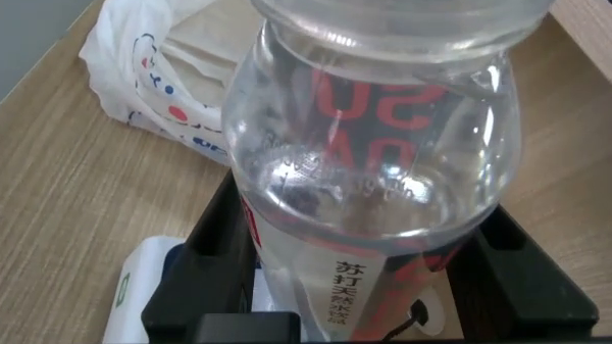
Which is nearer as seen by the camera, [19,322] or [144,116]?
[19,322]

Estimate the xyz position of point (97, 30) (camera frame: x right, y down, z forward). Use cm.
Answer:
(-16.3, -11.1, 26.1)

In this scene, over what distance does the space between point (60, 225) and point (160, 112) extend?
0.098 m

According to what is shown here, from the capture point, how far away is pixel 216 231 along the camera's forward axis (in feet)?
0.298

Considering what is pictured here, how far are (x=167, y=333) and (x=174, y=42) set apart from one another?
12.99 inches

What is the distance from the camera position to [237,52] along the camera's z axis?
366 millimetres

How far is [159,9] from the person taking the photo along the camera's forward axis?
0.792 ft

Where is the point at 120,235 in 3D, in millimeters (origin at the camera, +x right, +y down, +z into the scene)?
(-123, 42, 225)

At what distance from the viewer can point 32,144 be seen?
223mm

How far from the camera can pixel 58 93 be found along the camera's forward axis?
24.9 centimetres

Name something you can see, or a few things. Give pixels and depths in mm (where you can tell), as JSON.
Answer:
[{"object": "bottle", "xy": [380, 170]}, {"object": "scanner", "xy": [141, 292], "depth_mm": 167}]

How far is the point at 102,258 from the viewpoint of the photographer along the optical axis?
0.696 ft

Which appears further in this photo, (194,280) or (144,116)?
(144,116)

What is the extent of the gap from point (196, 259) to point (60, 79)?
255 millimetres

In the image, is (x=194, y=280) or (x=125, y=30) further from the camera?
(x=125, y=30)

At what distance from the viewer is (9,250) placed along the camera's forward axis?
19.0 cm

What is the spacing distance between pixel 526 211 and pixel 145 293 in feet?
1.169

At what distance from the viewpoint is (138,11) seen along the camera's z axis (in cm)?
24.2
